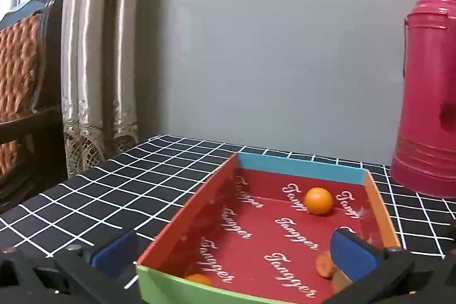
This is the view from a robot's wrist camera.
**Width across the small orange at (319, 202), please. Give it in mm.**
35 millimeters

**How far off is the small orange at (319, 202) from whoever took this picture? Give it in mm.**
328 millimeters

